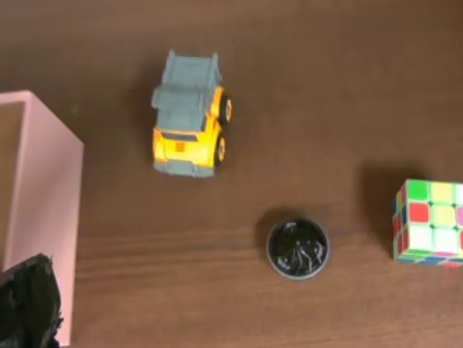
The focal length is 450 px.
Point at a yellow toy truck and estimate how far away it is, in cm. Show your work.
Location: (189, 100)
Edge pixels: (191, 57), (191, 176)
Apparent size = 176 − 57 = 119 px
Physical size ≈ 10.8 cm
Distance from the camera = focal length × physical size ÷ apparent size = 450 × 10.8 ÷ 119 = 40.8 cm
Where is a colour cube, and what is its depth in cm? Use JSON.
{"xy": [437, 230], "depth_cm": 34.5}
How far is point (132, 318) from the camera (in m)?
0.38
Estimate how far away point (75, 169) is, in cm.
42.6
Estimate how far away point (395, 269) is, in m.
0.39
